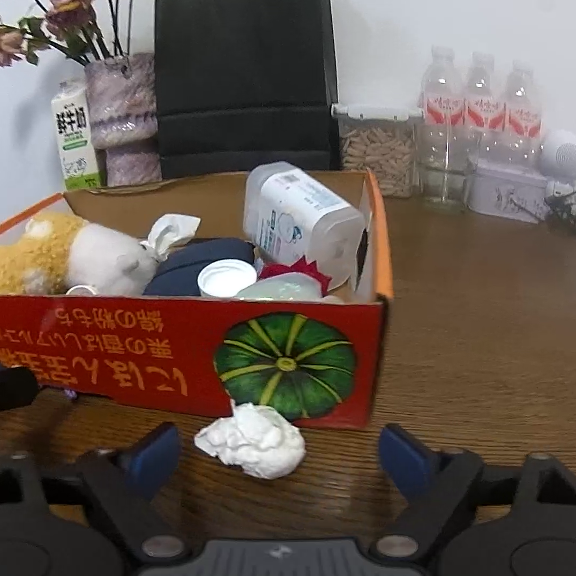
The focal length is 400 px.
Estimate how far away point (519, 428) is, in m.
0.17
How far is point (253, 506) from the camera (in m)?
0.15
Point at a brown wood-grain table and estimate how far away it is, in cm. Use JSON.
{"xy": [496, 377], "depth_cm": 20.6}
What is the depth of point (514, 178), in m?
0.42
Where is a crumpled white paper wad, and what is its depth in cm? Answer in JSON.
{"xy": [252, 447], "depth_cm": 15.9}
